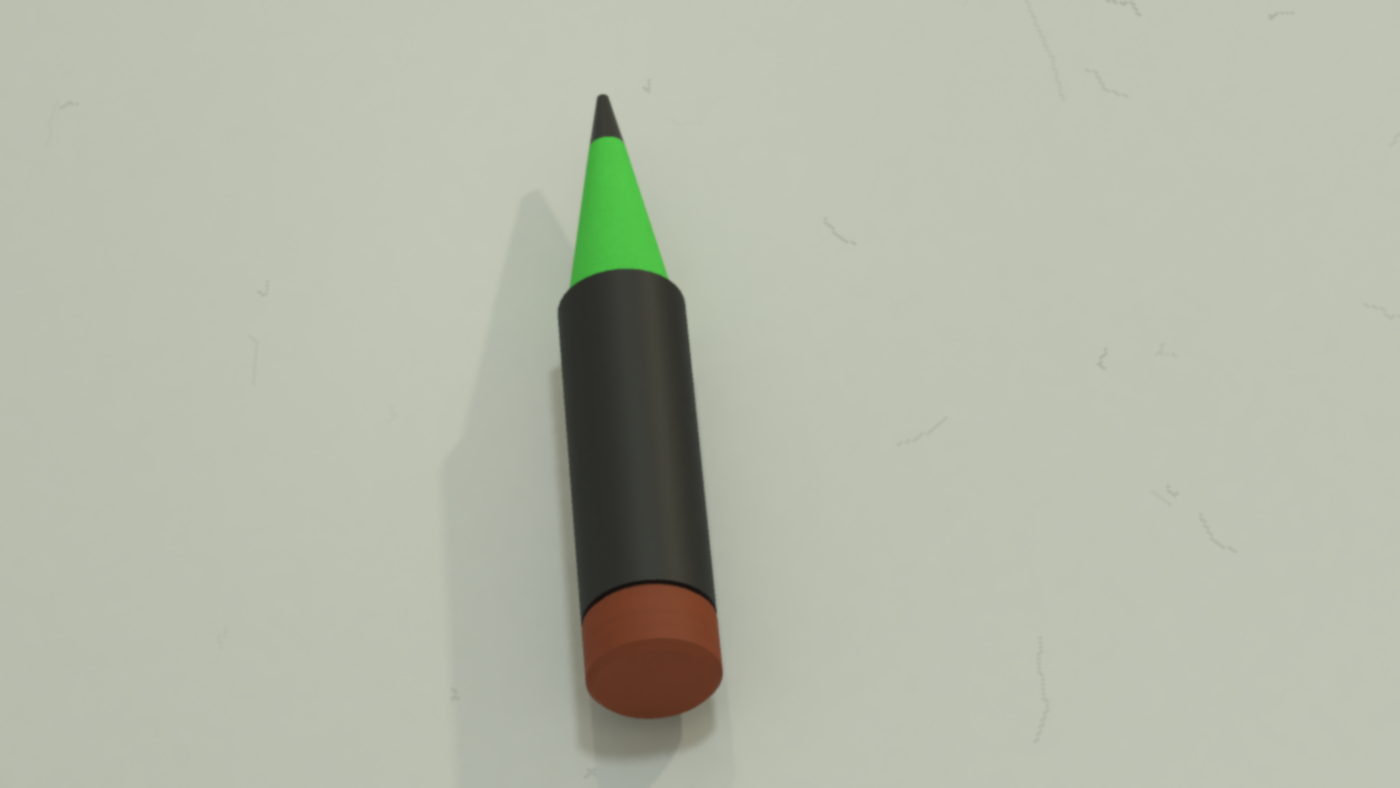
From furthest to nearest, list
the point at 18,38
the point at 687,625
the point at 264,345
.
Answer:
the point at 18,38 → the point at 264,345 → the point at 687,625

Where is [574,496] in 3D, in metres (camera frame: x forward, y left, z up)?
(0.530, 0.016, -0.013)

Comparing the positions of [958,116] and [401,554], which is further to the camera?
[958,116]

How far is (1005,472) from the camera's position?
1.786ft

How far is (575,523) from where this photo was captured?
1.733ft

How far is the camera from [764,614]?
532 millimetres

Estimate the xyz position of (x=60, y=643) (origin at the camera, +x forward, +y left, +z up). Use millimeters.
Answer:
(533, 84, -33)

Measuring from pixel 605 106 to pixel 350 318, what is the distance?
1.86 inches

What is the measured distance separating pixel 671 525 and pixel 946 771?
0.047m

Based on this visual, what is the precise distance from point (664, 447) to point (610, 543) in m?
0.017

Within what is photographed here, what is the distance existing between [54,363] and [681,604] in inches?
4.12

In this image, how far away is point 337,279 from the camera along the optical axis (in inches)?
22.44

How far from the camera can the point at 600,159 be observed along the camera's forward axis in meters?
0.566

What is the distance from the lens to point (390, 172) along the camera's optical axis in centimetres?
58.2

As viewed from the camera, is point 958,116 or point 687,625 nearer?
point 687,625

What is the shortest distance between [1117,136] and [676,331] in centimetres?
7.8

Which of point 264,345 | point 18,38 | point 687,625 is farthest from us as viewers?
point 18,38

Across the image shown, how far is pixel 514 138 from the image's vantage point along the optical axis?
1.920 feet

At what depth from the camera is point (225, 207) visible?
57.9 centimetres

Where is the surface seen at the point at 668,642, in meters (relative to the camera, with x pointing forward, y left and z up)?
(0.509, 0.004, -0.031)

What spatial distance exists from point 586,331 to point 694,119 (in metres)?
0.056

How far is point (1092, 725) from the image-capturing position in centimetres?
51.9
